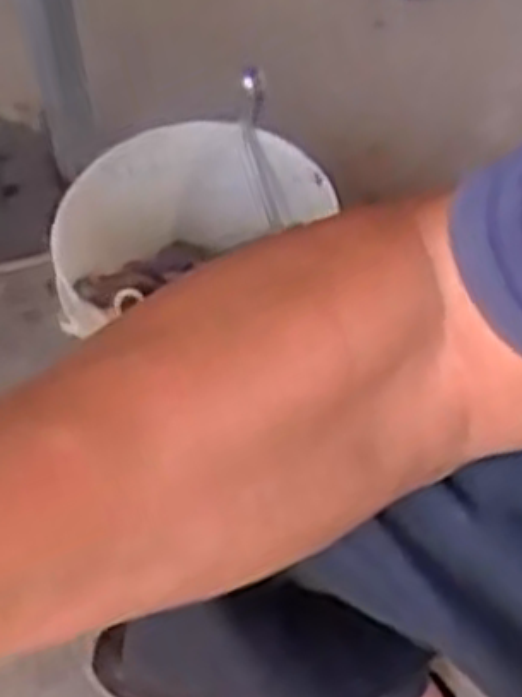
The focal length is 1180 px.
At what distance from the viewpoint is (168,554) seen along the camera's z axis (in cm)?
29.3

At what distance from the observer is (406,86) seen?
1.192 metres

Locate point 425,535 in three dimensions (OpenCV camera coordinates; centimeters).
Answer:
(5.6, 6.3, 39.7)

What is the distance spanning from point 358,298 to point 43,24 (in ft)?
2.495

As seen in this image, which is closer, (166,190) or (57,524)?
(57,524)

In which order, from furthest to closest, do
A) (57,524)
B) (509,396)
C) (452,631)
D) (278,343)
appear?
(452,631) → (509,396) → (278,343) → (57,524)

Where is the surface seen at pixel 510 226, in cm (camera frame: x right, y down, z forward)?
(6.6, -3.2, 30.8)

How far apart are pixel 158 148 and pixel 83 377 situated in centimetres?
64.6

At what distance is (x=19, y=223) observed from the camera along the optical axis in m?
1.113

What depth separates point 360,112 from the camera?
1179 millimetres

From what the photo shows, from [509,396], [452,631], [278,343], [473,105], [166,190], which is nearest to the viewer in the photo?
[278,343]

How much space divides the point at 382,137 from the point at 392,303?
0.886 metres

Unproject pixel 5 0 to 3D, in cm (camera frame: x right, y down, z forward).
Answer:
(-27.0, -36.9, 130.1)

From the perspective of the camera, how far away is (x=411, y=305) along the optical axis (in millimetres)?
321

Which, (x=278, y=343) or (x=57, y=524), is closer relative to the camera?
(x=57, y=524)

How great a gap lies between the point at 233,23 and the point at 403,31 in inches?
8.19

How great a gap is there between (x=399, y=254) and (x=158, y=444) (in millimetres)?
88

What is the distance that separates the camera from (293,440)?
0.309m

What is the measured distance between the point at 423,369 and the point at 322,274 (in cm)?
3.9

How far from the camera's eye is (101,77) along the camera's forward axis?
126.9cm

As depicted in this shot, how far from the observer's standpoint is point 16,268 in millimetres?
1095

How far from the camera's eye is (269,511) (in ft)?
1.014
